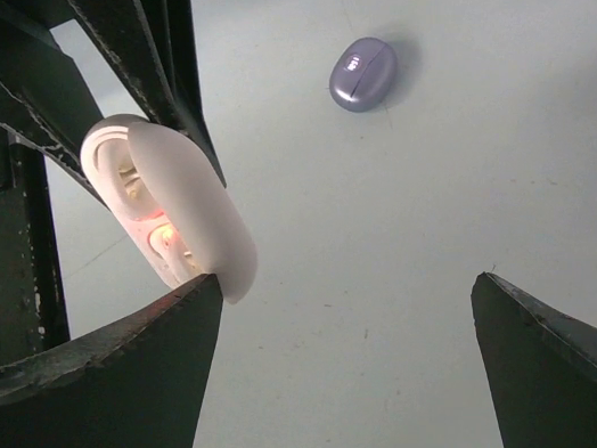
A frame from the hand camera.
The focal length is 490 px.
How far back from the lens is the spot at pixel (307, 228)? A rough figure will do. 40 cm or so.
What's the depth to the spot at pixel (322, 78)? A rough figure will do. It's about 43 cm away.
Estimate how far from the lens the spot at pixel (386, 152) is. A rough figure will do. Depth: 40 cm.
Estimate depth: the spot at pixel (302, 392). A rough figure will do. Close to 38 cm.
